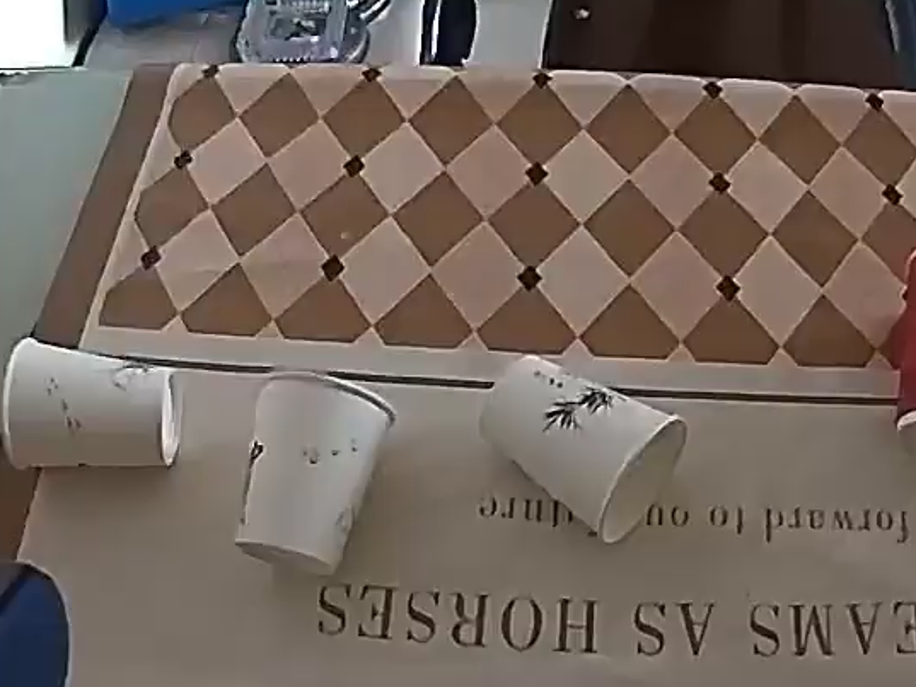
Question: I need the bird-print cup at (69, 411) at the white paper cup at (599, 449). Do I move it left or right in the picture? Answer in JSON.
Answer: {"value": "right"}

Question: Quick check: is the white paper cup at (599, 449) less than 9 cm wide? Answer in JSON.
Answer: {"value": true}

